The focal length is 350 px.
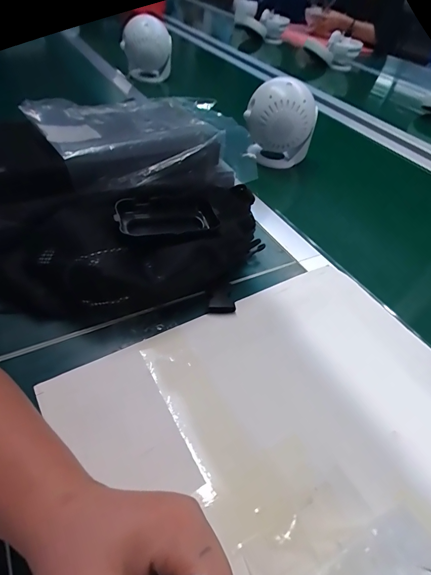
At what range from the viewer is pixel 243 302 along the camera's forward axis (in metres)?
0.378

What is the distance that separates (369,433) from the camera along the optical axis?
0.960ft

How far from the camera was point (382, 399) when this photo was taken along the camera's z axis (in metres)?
0.315

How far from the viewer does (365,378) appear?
12.93 inches

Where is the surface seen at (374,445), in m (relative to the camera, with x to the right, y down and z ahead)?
(0.130, 0.130, 0.285)

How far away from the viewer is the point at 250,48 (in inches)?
50.75

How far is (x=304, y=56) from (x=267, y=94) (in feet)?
4.134

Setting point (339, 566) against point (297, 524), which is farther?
point (297, 524)

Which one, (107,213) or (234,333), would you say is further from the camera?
(107,213)

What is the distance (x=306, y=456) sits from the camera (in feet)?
0.904

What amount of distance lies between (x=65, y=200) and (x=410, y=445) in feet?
1.352

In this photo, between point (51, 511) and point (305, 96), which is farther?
point (305, 96)

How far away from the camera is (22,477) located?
0.184 meters

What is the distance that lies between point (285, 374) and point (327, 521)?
0.118 meters

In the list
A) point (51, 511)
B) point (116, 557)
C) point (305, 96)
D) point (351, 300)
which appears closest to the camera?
point (116, 557)

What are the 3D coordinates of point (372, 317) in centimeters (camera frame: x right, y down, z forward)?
(16.9, 3.2, 37.4)

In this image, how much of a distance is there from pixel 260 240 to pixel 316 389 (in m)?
0.196

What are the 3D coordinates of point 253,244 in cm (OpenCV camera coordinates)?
(4.6, -5.3, 42.6)

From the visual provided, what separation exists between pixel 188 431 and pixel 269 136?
480 mm

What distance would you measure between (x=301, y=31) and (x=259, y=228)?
1.409 meters

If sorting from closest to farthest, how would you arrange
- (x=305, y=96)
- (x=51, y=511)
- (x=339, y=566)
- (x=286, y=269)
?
(x=51, y=511) → (x=339, y=566) → (x=286, y=269) → (x=305, y=96)

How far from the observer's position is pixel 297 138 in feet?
1.916

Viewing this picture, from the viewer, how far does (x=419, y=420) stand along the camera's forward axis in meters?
0.305
